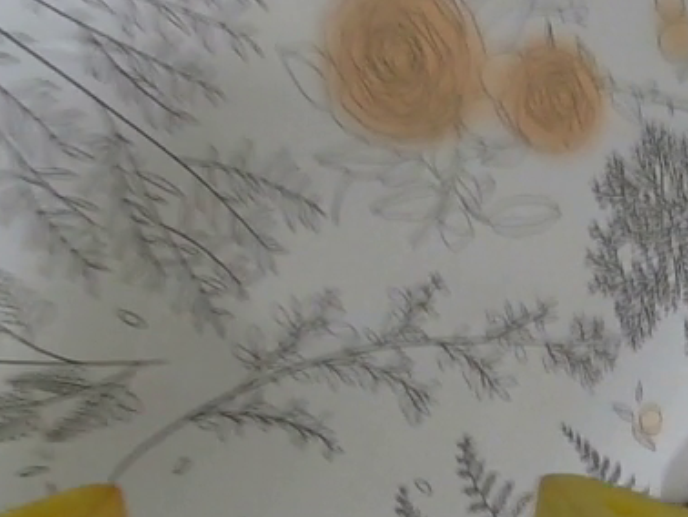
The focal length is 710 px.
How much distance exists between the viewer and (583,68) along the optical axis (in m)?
0.181

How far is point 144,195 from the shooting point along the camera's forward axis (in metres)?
0.147

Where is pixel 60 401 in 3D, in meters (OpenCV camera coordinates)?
(-0.058, 0.029, 0.143)

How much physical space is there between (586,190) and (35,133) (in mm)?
132

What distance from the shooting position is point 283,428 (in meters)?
0.159

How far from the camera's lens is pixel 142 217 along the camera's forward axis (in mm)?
147

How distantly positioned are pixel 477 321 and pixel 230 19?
91 millimetres

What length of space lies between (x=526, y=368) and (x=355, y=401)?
0.046 meters

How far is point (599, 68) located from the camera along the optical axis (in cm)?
18.3

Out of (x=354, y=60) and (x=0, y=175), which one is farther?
(x=354, y=60)

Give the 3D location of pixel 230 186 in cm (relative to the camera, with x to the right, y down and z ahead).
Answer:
(-2.5, -1.6, 15.3)

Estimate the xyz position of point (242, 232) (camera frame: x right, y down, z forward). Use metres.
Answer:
(-0.022, -0.006, 0.154)

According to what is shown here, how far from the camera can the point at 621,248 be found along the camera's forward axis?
18.8 centimetres

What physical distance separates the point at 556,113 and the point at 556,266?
38 millimetres

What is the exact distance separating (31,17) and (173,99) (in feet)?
0.104

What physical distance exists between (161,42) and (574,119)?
0.103 metres

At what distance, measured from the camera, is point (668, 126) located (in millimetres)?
191

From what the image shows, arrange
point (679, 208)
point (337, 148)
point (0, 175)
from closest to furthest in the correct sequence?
1. point (0, 175)
2. point (337, 148)
3. point (679, 208)

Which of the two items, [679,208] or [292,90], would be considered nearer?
[292,90]

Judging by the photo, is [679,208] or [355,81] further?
[679,208]

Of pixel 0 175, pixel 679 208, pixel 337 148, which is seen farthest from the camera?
pixel 679 208

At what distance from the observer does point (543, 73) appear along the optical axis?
0.583 ft

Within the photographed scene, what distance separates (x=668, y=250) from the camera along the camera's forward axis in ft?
0.634
